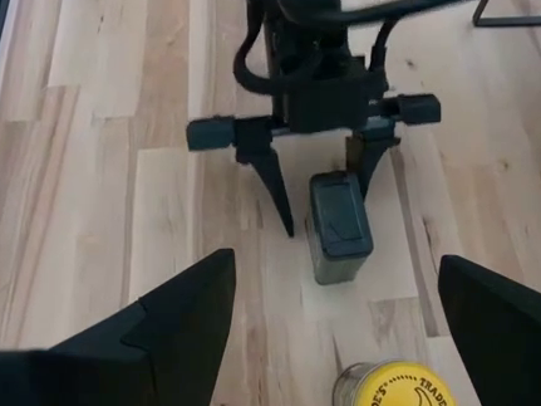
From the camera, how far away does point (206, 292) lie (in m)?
0.08

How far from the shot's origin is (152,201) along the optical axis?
350 mm

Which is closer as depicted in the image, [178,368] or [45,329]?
[178,368]

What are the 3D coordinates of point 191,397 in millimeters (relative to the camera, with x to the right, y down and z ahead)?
(-15, 36, 77)

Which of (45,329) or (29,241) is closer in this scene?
(45,329)

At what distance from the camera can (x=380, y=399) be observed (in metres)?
0.19

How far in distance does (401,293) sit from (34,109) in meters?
0.36

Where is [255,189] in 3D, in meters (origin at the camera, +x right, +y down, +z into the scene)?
(-0.012, -0.012, 0.350)

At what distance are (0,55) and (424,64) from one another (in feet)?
1.37

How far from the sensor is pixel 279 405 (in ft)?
0.94

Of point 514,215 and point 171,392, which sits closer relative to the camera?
point 171,392

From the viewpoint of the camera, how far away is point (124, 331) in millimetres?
65

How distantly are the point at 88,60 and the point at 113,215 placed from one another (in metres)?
0.17

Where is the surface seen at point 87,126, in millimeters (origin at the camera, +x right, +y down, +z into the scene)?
(-165, -69, 380)

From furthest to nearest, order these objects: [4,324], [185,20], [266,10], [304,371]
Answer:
[185,20] > [4,324] > [304,371] > [266,10]

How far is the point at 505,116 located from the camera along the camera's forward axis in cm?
36.8

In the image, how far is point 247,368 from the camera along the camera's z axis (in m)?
0.30

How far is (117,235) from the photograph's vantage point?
0.34m

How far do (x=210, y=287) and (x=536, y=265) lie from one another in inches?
12.91

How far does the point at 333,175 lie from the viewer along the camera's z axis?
0.857ft

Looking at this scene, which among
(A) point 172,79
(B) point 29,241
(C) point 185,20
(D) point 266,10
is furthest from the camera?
(C) point 185,20

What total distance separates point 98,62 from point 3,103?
3.65 inches

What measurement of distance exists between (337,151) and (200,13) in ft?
0.69
